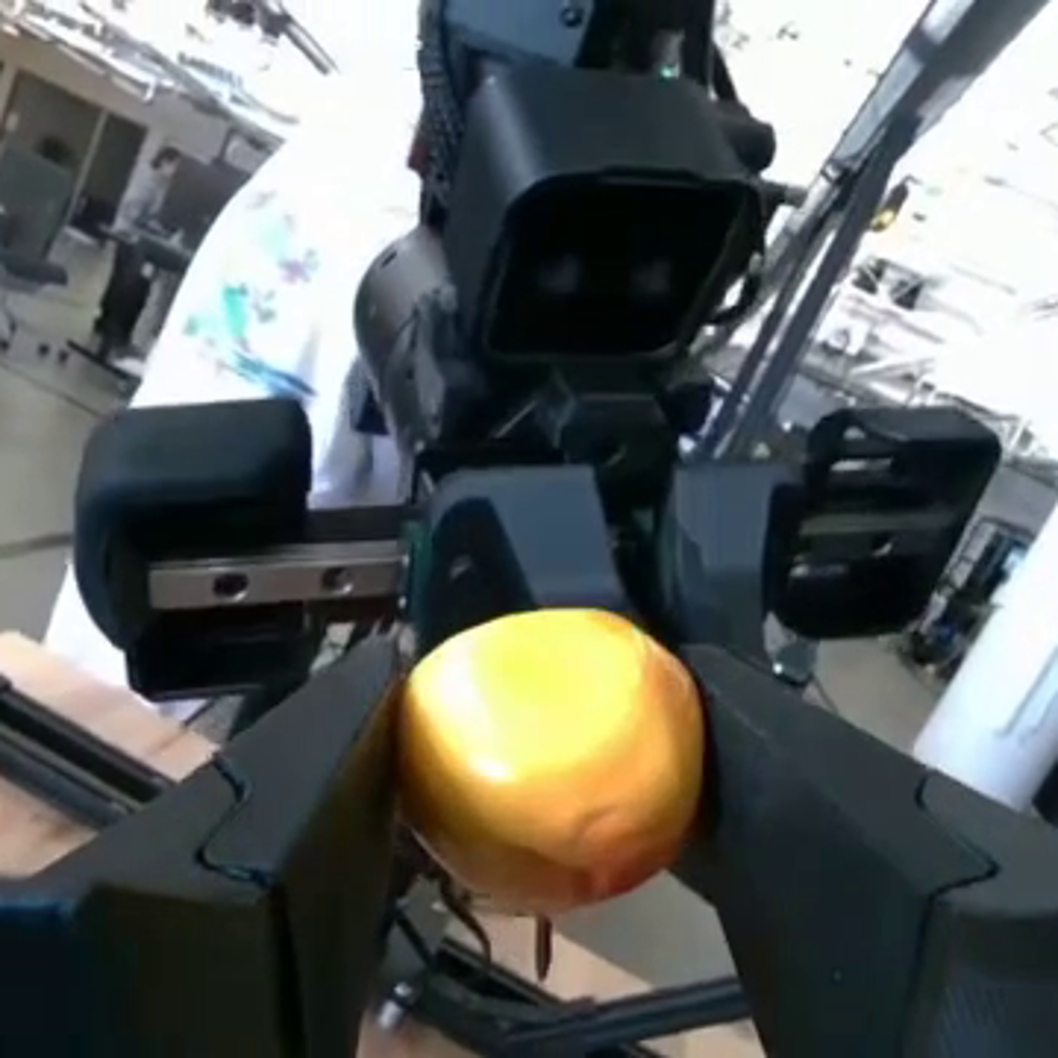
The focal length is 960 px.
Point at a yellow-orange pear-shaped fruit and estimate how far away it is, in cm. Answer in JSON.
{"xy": [551, 715], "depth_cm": 8.6}
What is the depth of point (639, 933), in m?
2.611
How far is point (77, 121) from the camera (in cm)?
513.1
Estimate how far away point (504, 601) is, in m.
0.173
